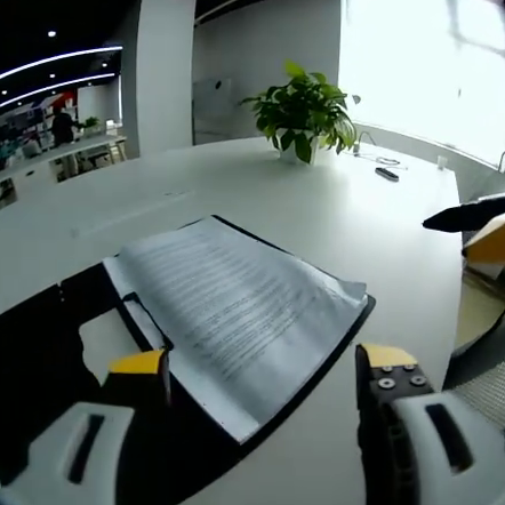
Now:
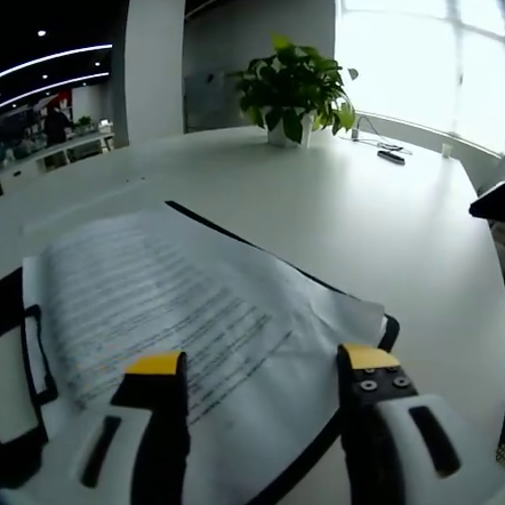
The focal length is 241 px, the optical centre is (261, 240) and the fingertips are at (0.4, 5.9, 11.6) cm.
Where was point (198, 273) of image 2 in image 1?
[254, 268]
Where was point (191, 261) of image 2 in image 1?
[247, 260]
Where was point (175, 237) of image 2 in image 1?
[230, 244]
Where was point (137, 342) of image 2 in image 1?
[227, 308]
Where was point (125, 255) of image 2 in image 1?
[198, 257]
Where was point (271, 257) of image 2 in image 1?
[298, 260]
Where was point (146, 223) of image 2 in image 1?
[205, 233]
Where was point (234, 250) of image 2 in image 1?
[274, 255]
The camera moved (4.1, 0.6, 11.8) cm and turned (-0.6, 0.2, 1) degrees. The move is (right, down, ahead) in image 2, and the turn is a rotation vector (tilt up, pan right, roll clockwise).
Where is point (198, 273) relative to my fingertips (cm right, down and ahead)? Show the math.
Same point in image 1: (254, 268)
Lens distortion: small
With the camera's turn undone = (254, 268) rotated by (0.6, -0.2, -1) degrees = (254, 266)
Shift in x = 254 - 198 = 56 px
Pixels from centre = 254 - 261 = -7 px
Depth = (focal length × move right - pixels from centre × move ahead) / shift = (241 × 4.1 - (-7) × 11.8) / 56 = (988.1 - (-82.6)) / 56 = 1070.7 / 56 = 19.1 cm
Right of the camera ≈ -5.2 cm
Down from the camera ≈ 2.7 cm
Offset = (right, down, depth) - fingertips = (-5.2, 2.7, 19.1) - (0.4, 5.9, 11.6) = (-5.6, -3.2, 7.5) cm
Between the fingers? no
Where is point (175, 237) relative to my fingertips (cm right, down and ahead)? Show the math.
Same point in image 1: (230, 244)
Lens distortion: too large to triangulate
Estimated depth ≈ 23.2 cm
Right of the camera ≈ -8.7 cm
Down from the camera ≈ -0.4 cm
Offset = (right, down, depth) - fingertips = (-8.7, -0.4, 23.2) - (0.4, 5.9, 11.6) = (-9.1, -6.3, 11.6) cm
Between the fingers? no
